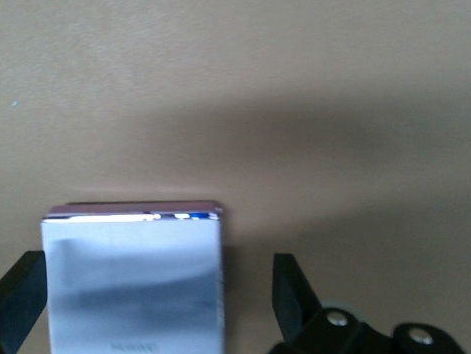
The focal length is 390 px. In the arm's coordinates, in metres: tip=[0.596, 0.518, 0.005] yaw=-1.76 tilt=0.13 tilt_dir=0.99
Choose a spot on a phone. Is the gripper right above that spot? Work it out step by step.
Phone: at (134, 286)
Going straight down, the gripper lands at: (163, 263)
Error right in the image ≈ -0.010 m
Error up in the image ≈ -0.006 m
Image right, in the arm's axes = (cos(yaw), sin(yaw)) = (cos(-1.76), sin(-1.76)) = (-0.188, -0.982)
Image up, in the arm's axes = (-sin(yaw), cos(yaw)) = (0.982, -0.188)
Move = error right * image right + error up * image up = -0.010 * (-0.188, -0.982) + (-0.006) * (0.982, -0.188) = (-0.004, 0.011) m
New position = tip + move = (0.596, 0.518) + (-0.004, 0.011) = (0.592, 0.529) m
Distance to move = sqrt((-0.004)^2 + 0.011^2) = 0.012 m
Lined up (within 0.02 m)? 0.012 < 0.02, so yes
